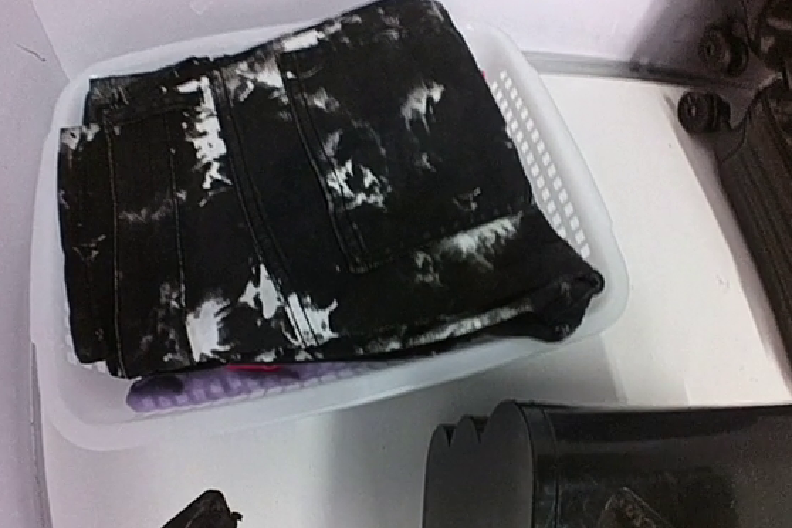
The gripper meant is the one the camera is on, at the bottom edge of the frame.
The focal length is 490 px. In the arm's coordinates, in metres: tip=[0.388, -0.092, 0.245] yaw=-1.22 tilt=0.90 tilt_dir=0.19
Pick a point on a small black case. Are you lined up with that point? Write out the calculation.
Small black case: at (662, 496)
Going straight down, the gripper lands at: (351, 497)
Error right in the image: about 0.101 m
Error up in the image: about -0.002 m
Image right, in the arm's axes = (cos(yaw), sin(yaw)) = (cos(-1.22), sin(-1.22)) = (0.344, -0.939)
Image up, in the arm's axes = (-sin(yaw), cos(yaw)) = (0.939, 0.344)
Move = error right * image right + error up * image up = 0.101 * (0.344, -0.939) + (-0.002) * (0.939, 0.344) = (0.033, -0.096) m
Goal = tip + move = (0.388, -0.092) + (0.033, -0.096) = (0.421, -0.188) m
Length of the move = sqrt(0.033^2 + (-0.096)^2) = 0.102 m
Lined up (within 0.02 m)? 0.102 >= 0.02, so no
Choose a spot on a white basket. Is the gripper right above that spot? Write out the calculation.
White basket: at (576, 195)
Going straight down, the gripper lands at: (351, 497)
Error right in the image: about 0.131 m
Error up in the image: about 0.185 m
Image right, in the arm's axes = (cos(yaw), sin(yaw)) = (cos(-1.22), sin(-1.22)) = (0.344, -0.939)
Image up, in the arm's axes = (-sin(yaw), cos(yaw)) = (0.939, 0.344)
Move = error right * image right + error up * image up = 0.131 * (0.344, -0.939) + 0.185 * (0.939, 0.344) = (0.219, -0.059) m
Goal = tip + move = (0.388, -0.092) + (0.219, -0.059) = (0.607, -0.151) m
Length of the move = sqrt(0.219^2 + (-0.059)^2) = 0.227 m
Lined up (within 0.02 m)? 0.227 >= 0.02, so no
